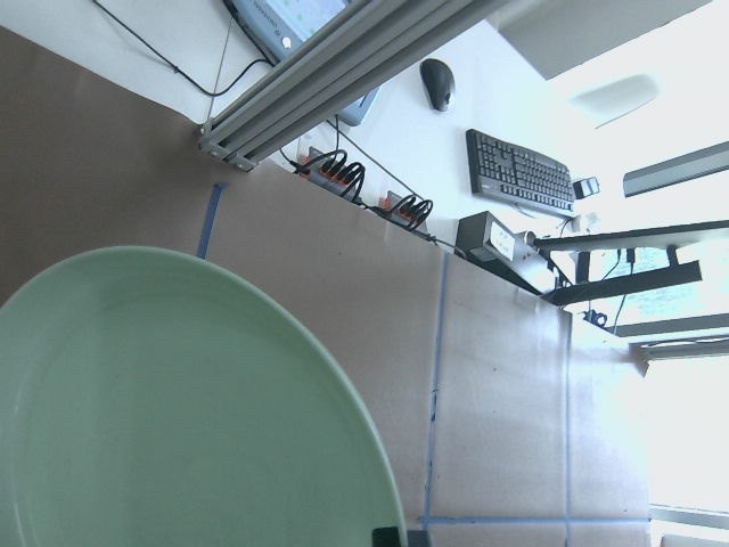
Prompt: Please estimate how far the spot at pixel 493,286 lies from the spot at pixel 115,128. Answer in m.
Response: About 0.617 m.

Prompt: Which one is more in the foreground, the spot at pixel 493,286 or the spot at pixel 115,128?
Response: The spot at pixel 115,128.

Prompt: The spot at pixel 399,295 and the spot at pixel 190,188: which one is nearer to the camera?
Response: The spot at pixel 190,188.

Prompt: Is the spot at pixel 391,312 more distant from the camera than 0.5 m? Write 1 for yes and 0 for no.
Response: 1

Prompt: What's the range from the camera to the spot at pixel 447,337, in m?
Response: About 0.797 m.

